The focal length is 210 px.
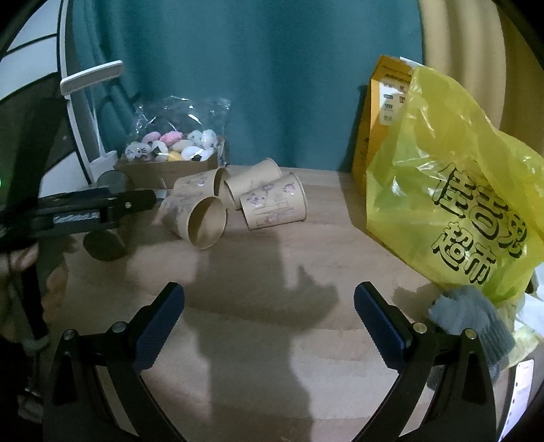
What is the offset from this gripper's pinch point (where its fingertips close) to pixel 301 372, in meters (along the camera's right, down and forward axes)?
(0.029, 0.101, 0.027)

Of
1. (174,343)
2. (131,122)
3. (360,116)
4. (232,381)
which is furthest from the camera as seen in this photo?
(131,122)

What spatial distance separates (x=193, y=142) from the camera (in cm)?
38.5

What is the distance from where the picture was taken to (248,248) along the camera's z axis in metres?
0.279

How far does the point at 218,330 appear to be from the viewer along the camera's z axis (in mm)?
192

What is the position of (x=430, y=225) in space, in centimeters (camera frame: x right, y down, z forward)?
(20.4, 0.2, 20.7)

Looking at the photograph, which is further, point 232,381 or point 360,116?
point 360,116

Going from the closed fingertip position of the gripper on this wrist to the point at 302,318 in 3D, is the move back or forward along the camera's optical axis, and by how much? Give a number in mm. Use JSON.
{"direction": "forward", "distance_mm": 71}

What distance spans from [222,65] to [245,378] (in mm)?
505

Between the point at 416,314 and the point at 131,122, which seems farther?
the point at 131,122

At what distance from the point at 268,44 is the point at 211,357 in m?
0.496

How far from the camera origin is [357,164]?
0.382 metres

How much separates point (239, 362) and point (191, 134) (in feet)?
1.327

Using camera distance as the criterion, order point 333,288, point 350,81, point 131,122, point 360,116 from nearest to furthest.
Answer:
point 333,288 < point 350,81 < point 360,116 < point 131,122

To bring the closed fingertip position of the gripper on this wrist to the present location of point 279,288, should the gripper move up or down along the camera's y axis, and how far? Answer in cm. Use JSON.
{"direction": "down", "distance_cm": 3.8}

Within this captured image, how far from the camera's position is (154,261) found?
0.854 ft

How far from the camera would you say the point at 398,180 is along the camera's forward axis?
23.2 cm

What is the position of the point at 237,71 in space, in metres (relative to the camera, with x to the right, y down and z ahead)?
(-0.066, -0.313, 0.344)

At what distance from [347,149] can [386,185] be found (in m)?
0.180

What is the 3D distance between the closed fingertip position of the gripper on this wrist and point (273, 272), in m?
0.121

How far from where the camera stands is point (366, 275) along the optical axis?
0.235m

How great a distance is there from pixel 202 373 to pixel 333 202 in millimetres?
322

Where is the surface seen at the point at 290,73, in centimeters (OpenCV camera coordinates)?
(4.1, -28.4, 32.1)

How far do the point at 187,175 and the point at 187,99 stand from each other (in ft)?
0.547

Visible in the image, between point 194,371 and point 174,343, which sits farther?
point 174,343

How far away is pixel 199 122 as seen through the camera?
0.377 metres

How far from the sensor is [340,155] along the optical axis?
41.3 centimetres
